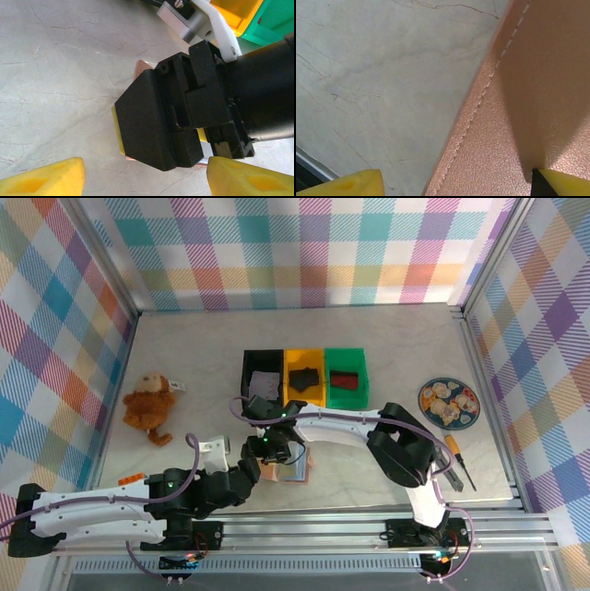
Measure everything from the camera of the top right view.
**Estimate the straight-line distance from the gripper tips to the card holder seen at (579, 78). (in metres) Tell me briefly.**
0.052 metres away.

